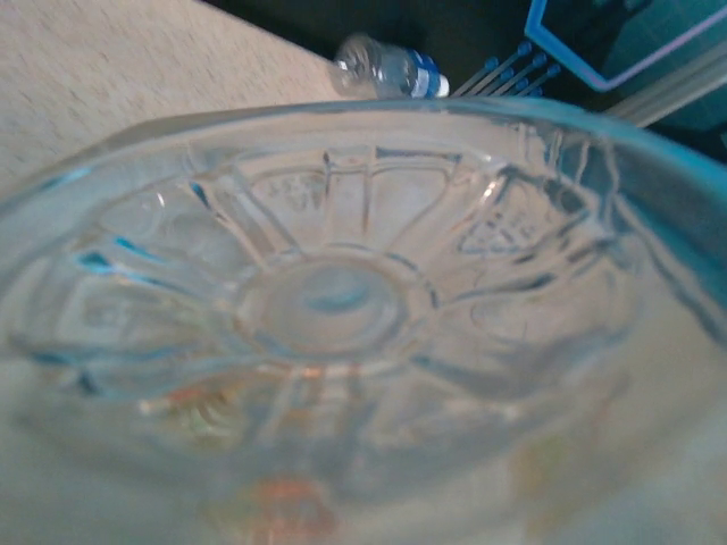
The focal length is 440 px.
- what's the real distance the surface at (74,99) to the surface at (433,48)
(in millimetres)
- Straight line: 396 millimetres.
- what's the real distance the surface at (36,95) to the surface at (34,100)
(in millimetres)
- Straight line: 4 millimetres.
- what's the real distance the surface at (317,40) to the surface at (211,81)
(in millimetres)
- Straight line: 167 millimetres.
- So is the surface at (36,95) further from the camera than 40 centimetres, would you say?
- No
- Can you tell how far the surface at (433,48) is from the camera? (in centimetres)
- It's roughly 53.3 centimetres from the lens.
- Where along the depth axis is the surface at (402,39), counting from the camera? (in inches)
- 20.2 inches from the camera.
